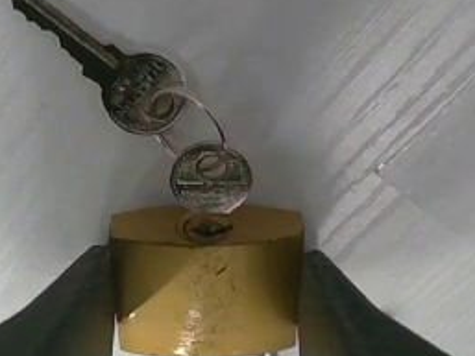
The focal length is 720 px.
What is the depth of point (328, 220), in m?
0.144
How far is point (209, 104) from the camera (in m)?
0.130
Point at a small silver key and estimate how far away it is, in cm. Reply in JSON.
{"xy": [211, 174], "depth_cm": 13.3}
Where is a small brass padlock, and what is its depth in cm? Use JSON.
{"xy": [207, 283], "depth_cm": 12.9}
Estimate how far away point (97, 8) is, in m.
0.120
